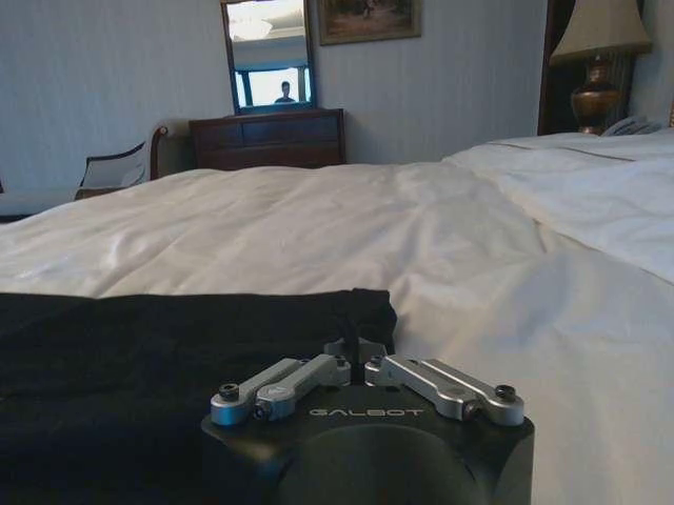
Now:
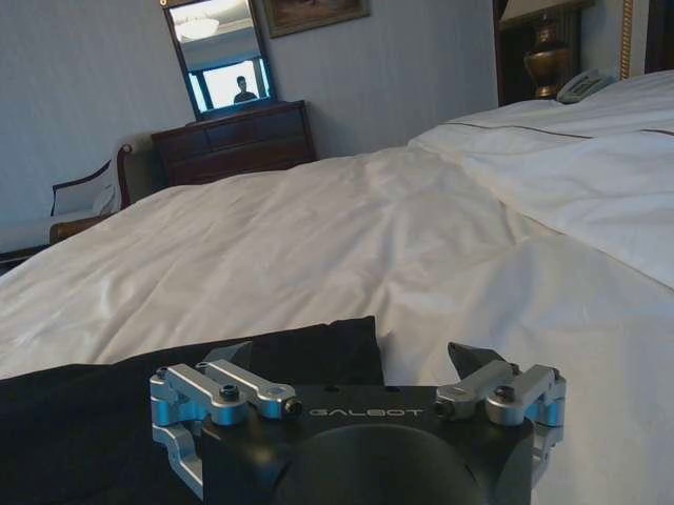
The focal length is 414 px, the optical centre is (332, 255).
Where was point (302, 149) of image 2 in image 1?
[334, 154]
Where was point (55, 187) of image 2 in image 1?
[88, 159]
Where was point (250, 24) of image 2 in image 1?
[302, 32]
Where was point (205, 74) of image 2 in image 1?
[251, 74]
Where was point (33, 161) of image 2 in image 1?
[72, 131]
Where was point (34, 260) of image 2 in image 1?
[53, 211]
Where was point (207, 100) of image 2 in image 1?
[248, 97]
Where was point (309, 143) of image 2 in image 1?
[341, 149]
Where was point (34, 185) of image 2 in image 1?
[69, 154]
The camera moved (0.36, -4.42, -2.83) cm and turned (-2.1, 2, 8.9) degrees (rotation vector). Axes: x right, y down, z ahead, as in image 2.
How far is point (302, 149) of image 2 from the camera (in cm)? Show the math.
Match in image 1: (334, 154)
Lens distortion: small
Corrected for the turn = (334, 154) rotated by (2.1, -2, -8.9) degrees = (303, 140)
Shift in y = 140 - 149 = -9 px, too small to triangulate
Depth by eye ≈ 309.4 cm
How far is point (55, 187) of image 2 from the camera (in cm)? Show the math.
Match in image 1: (88, 159)
Lens distortion: small
Corrected for the turn = (88, 159) rotated by (2.1, -2, -8.9) degrees = (53, 182)
Shift in y = 182 - 187 = -5 px, too small to triangulate
Depth by eye ≈ 364.1 cm
